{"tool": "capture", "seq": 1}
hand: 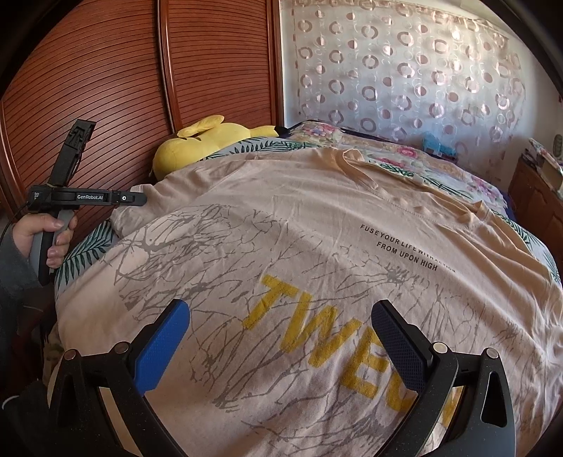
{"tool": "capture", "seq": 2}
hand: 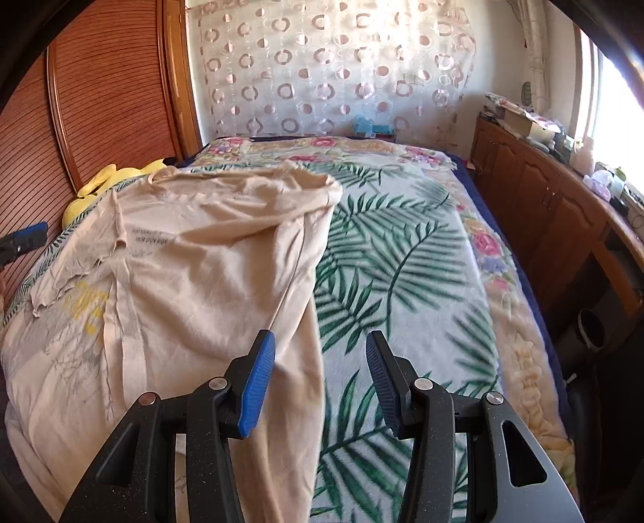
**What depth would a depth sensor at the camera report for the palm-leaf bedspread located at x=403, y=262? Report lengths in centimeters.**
20.3 cm

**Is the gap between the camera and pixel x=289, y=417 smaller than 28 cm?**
yes

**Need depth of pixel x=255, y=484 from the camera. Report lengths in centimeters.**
8.9 cm

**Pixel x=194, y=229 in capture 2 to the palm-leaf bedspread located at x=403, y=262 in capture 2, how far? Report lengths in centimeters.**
20.0 cm

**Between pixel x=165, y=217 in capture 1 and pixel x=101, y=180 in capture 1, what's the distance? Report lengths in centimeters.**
58.9 cm

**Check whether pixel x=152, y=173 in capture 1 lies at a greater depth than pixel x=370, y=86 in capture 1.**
no

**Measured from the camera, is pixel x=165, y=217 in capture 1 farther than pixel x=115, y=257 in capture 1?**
yes

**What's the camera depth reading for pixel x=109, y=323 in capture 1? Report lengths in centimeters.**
13.8 cm

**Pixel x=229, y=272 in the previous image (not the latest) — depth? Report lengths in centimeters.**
18.0 cm

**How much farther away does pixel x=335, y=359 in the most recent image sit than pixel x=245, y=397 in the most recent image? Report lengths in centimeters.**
7.2 cm

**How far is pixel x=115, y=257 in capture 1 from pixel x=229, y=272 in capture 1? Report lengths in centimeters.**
14.0 cm

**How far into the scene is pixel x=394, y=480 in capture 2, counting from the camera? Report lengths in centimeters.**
9.1 cm

